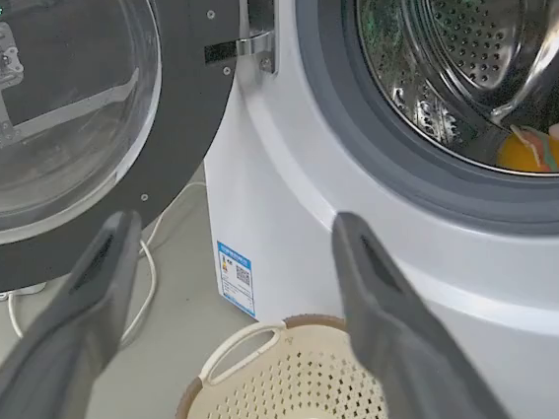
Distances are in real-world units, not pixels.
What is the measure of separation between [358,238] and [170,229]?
0.908m

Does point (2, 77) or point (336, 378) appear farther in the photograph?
point (336, 378)

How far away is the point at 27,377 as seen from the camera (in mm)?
68

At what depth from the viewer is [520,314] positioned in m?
0.431

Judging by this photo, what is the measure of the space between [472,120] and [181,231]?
562 mm

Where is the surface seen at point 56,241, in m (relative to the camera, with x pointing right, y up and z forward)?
(-0.219, -0.031, 0.456)

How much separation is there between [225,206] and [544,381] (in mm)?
395

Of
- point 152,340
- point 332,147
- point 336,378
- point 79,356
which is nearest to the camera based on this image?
point 79,356

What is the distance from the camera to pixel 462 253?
17.83 inches

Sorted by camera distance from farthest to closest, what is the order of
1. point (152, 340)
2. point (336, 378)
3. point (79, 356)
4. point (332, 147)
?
point (152, 340) > point (336, 378) > point (332, 147) > point (79, 356)

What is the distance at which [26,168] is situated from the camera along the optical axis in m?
0.360

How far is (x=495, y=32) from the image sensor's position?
2.352 feet

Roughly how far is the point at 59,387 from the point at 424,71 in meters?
0.779

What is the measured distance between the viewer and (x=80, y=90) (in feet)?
1.166

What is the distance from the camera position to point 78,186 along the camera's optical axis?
1.229 ft

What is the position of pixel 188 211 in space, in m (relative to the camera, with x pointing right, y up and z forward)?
(-0.197, -0.004, 1.036)

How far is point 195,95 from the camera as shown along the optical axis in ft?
1.519

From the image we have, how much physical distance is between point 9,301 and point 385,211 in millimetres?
672

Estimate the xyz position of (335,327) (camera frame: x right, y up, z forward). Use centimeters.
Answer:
(6.2, -13.3, 55.8)

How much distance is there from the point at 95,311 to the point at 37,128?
323mm

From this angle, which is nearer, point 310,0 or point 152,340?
point 310,0

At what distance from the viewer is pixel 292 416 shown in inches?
24.18
